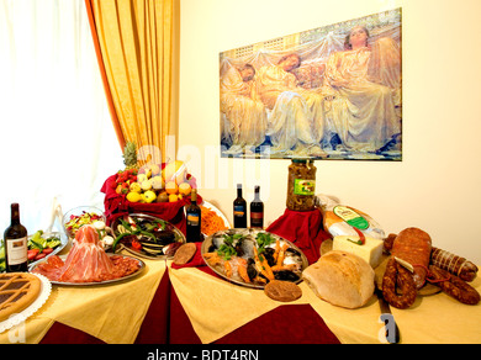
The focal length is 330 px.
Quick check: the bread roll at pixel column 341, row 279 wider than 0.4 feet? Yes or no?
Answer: yes
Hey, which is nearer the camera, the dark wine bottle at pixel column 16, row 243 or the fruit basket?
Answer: the dark wine bottle
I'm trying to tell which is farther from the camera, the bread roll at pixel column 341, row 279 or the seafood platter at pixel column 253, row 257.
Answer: the seafood platter
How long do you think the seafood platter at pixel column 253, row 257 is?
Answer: around 1.6 feet
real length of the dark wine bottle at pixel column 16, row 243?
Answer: around 0.9 feet
